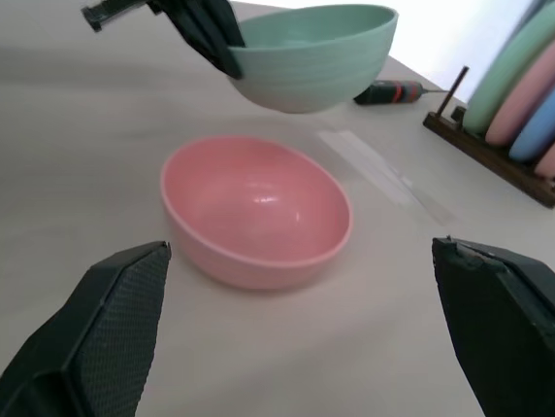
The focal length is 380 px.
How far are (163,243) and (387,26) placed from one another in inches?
9.81

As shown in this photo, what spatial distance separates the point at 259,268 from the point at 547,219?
0.437 meters

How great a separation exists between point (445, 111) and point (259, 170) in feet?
1.521

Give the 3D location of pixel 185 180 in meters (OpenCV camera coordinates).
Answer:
(-0.068, -0.021, 0.282)

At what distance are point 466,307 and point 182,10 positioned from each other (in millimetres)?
273

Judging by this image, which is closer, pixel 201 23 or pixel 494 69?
pixel 201 23

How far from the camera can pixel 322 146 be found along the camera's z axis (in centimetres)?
44.6

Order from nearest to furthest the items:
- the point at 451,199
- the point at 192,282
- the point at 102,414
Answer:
the point at 102,414, the point at 192,282, the point at 451,199

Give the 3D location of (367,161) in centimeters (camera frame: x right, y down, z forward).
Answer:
(10.5, -5.5, 45.2)

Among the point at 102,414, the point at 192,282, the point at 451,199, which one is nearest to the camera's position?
the point at 102,414

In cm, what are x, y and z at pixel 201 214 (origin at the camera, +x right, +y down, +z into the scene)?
(-5.8, 0.4, 28.8)

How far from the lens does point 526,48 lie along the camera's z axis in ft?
1.566

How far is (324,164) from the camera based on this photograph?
416mm

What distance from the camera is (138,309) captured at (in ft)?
0.257

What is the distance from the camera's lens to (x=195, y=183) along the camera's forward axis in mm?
291

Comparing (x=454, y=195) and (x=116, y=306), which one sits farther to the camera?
(x=454, y=195)

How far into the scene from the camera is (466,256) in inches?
3.34

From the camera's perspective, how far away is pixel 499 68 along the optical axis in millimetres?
501

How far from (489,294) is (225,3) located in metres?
0.273

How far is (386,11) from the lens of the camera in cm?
31.8

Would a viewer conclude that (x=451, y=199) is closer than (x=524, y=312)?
No

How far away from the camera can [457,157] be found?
0.544m

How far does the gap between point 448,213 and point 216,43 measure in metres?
0.301
